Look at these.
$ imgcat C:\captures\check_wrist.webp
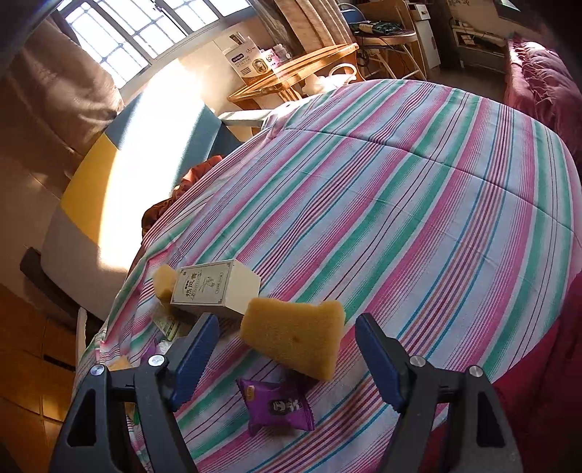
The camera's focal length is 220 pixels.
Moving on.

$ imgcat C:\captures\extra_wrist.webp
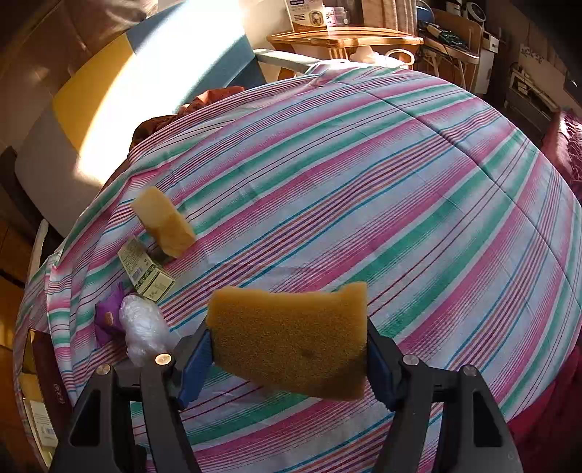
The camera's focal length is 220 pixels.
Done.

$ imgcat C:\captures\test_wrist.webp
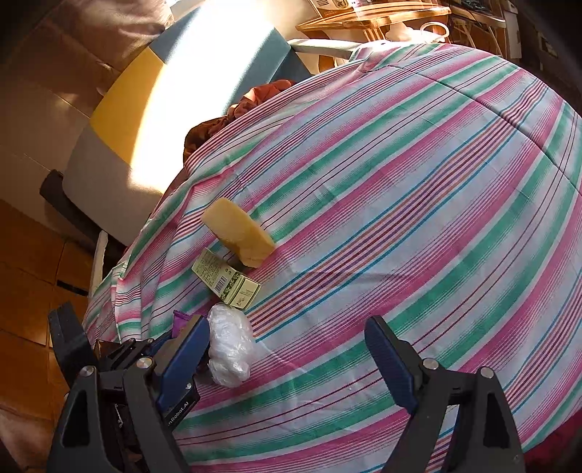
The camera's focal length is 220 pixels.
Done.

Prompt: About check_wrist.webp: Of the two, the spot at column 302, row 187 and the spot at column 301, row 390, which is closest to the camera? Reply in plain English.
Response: Depth-wise, of the spot at column 302, row 187 and the spot at column 301, row 390, the nearer is the spot at column 301, row 390.

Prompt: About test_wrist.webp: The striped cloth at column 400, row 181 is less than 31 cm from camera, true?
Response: Yep.

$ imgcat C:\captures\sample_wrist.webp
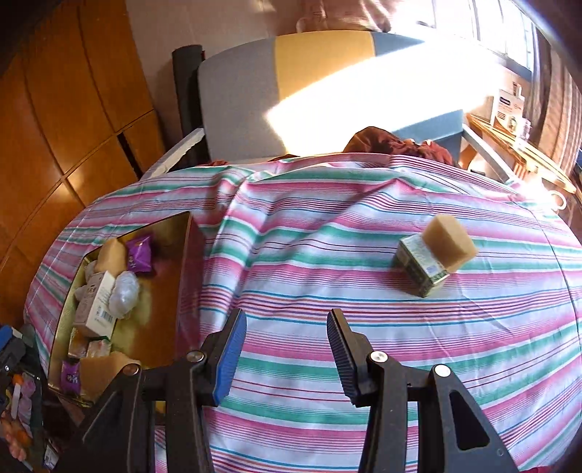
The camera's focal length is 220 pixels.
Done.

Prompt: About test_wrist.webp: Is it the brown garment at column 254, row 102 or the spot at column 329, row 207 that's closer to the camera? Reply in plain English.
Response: In the depth comparison of the brown garment at column 254, row 102 and the spot at column 329, row 207, the closer one is the spot at column 329, row 207.

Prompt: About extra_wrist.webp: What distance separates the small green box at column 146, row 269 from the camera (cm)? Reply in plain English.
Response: The small green box at column 146, row 269 has a depth from the camera of 17.5 cm.

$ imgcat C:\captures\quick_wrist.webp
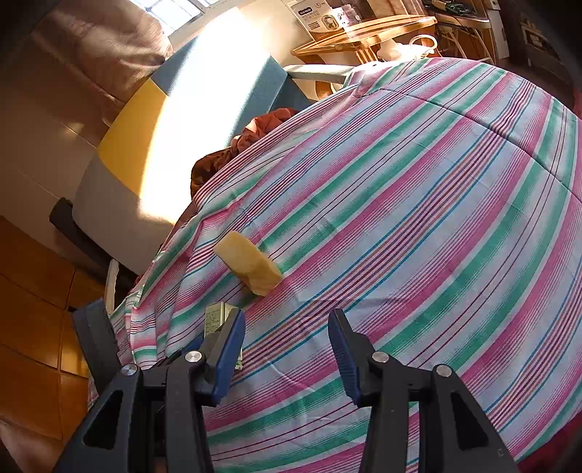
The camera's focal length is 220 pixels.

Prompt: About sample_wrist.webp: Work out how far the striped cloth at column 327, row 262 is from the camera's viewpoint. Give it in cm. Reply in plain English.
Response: The striped cloth at column 327, row 262 sits 27.3 cm from the camera.

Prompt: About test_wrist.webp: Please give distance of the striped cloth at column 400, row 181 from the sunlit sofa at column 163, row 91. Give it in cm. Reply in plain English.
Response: The vector from the striped cloth at column 400, row 181 to the sunlit sofa at column 163, row 91 has a length of 81.7 cm.

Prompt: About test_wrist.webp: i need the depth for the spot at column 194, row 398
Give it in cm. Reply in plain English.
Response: The distance between the lens and the spot at column 194, row 398 is 13.9 cm.

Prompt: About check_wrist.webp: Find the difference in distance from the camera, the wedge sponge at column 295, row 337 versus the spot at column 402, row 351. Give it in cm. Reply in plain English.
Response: The extra depth of the wedge sponge at column 295, row 337 over the spot at column 402, row 351 is 7.3 cm.

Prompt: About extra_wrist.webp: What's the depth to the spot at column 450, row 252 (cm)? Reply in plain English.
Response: The distance between the camera and the spot at column 450, row 252 comes out to 15.2 cm.

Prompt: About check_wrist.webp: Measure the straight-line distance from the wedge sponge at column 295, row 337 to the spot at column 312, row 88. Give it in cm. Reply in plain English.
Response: The wedge sponge at column 295, row 337 and the spot at column 312, row 88 sit about 98.6 cm from each other.

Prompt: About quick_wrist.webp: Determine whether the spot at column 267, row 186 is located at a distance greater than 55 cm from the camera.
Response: Nope.

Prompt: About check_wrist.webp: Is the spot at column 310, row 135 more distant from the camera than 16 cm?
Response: Yep.

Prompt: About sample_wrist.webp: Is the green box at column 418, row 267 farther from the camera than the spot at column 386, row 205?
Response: Nope.

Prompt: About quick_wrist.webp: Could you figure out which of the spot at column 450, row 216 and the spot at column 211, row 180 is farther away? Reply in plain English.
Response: Of the pair the spot at column 450, row 216 and the spot at column 211, row 180, the one farther out is the spot at column 211, row 180.

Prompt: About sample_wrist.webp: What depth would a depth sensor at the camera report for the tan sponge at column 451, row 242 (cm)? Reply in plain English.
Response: The range from the camera to the tan sponge at column 451, row 242 is 20.8 cm.

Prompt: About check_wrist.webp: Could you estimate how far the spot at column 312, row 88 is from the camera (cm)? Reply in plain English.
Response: The depth of the spot at column 312, row 88 is 76.0 cm.

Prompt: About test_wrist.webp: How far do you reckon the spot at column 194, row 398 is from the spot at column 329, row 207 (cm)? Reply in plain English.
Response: Measured point to point, the spot at column 194, row 398 and the spot at column 329, row 207 are 20.9 cm apart.

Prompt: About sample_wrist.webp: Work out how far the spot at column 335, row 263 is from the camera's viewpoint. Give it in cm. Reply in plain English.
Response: The spot at column 335, row 263 is at a depth of 27.0 cm.

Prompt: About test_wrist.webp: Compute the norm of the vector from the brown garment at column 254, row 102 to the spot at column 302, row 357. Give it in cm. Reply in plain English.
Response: The distance separating the brown garment at column 254, row 102 and the spot at column 302, row 357 is roughly 53.0 cm.

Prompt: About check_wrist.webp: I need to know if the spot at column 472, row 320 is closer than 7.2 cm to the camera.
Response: Nope.

